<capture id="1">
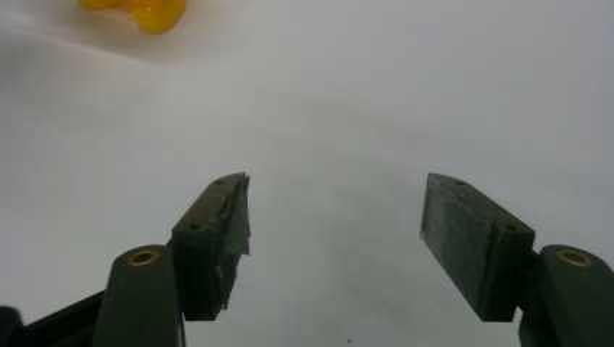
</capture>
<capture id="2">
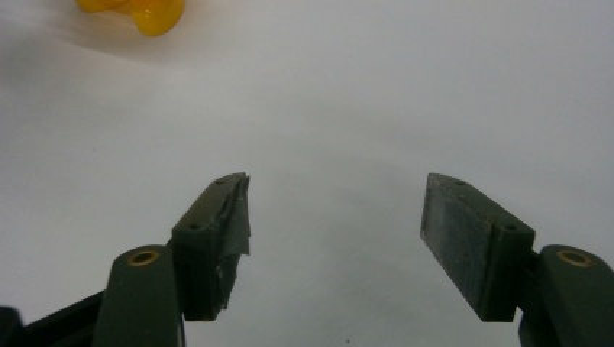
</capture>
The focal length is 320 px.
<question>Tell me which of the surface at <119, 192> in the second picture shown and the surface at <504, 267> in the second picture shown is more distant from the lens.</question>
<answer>It would be the surface at <119, 192> in the second picture shown.</answer>
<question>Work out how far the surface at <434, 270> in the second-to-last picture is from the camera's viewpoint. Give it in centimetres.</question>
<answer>That's 14.5 cm.</answer>
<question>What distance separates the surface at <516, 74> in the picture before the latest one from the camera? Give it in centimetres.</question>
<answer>The depth is 19.2 cm.</answer>
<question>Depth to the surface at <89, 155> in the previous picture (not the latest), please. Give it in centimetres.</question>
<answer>The depth is 18.1 cm.</answer>
